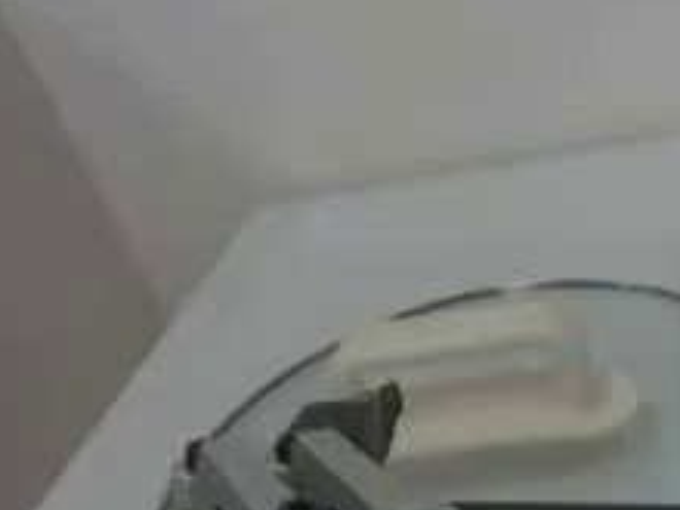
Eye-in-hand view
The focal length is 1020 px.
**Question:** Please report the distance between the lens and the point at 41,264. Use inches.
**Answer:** ~34.3 in

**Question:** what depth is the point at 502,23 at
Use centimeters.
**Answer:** ~67.9 cm

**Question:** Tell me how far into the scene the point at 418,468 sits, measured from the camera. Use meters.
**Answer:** ~0.432 m

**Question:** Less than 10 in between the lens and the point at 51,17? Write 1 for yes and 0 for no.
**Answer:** 0

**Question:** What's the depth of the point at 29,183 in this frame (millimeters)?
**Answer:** ~839 mm

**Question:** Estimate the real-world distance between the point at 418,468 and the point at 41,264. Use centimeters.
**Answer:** ~51.8 cm

